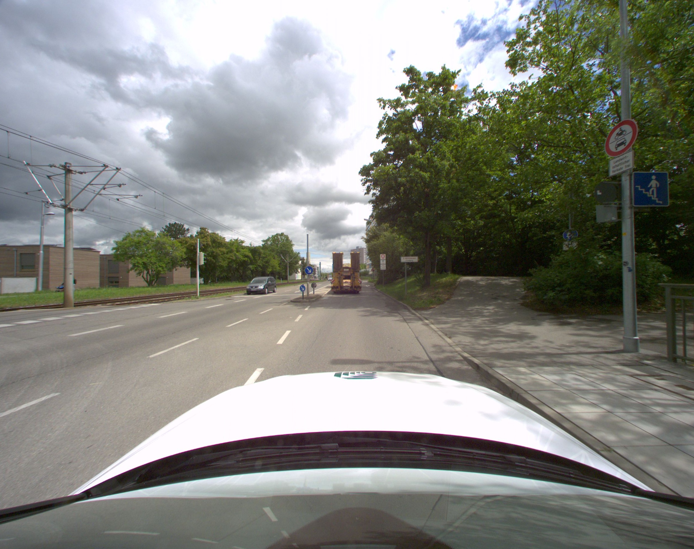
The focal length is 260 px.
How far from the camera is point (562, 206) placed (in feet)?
27.2

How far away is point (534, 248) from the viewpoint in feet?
65.0

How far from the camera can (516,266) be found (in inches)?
885

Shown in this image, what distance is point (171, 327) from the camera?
813 cm

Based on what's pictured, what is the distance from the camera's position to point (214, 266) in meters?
40.3

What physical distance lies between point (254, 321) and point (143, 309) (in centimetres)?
766

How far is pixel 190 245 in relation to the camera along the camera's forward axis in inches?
1340

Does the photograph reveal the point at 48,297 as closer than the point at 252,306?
No

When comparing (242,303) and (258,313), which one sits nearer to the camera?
(258,313)

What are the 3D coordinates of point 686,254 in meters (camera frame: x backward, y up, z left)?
(-11.95, 0.83, -15.39)

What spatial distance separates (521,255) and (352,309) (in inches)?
694

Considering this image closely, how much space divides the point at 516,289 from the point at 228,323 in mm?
13086

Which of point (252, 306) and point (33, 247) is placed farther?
point (33, 247)

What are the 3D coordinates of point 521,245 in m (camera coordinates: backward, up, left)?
(-21.96, 2.27, -14.34)

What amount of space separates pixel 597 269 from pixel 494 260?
20766mm

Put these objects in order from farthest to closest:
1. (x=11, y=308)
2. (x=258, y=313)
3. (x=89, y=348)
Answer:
(x=11, y=308) > (x=258, y=313) > (x=89, y=348)

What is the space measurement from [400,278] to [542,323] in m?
24.9

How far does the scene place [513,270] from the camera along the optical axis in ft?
81.4

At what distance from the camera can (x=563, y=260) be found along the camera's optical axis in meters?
8.33

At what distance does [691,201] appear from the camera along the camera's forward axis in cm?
1263

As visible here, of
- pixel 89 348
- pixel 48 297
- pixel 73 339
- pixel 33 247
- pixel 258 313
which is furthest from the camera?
pixel 33 247

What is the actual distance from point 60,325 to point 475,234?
104 ft

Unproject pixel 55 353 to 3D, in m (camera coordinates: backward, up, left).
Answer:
(-5.44, -1.66, 6.21)
